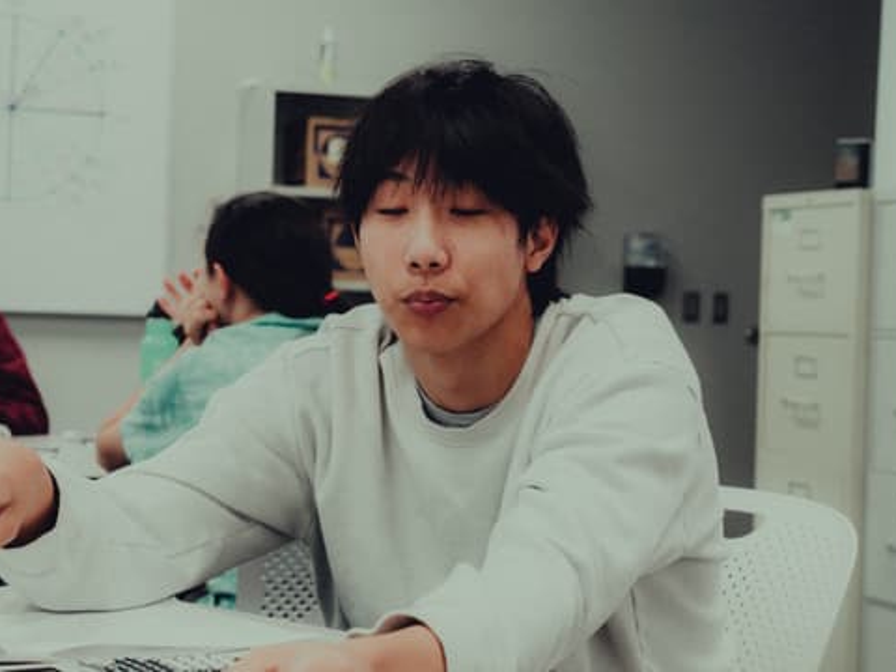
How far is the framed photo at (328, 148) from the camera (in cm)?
451.6
